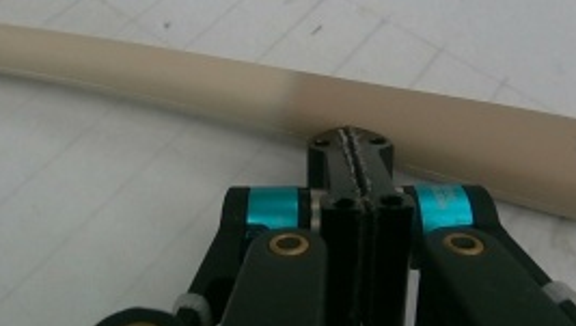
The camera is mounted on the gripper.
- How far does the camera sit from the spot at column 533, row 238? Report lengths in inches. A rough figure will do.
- 4 in.
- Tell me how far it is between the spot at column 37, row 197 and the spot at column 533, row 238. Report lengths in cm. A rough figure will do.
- 11 cm.
